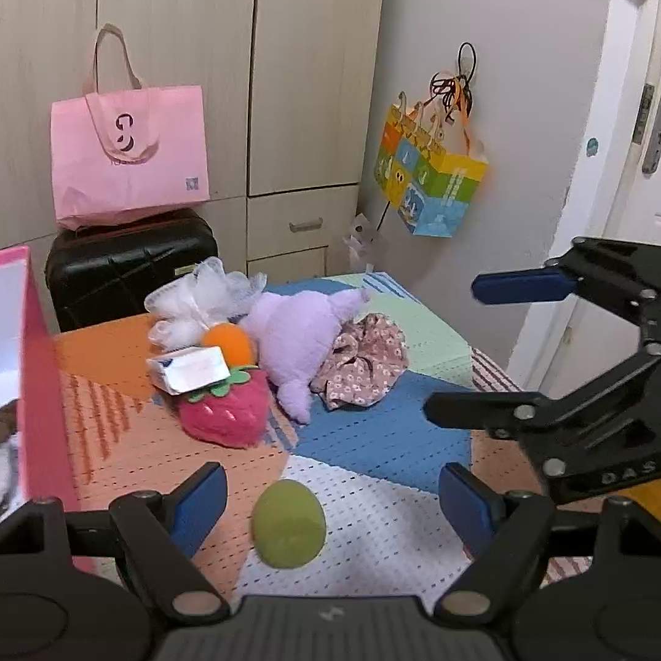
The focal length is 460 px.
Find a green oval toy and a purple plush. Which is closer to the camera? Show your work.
Green oval toy: pixel (288, 523), depth ≈ 24.1 cm
Purple plush: pixel (300, 334), depth ≈ 33.3 cm
Comparison: 24.1 < 33.3
Closer: green oval toy
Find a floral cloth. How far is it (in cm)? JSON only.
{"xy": [366, 359], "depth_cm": 35.3}
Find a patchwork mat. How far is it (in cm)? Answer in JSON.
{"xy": [383, 427], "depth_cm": 33.9}
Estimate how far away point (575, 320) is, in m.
0.90
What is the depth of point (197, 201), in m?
0.87
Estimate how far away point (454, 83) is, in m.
0.80
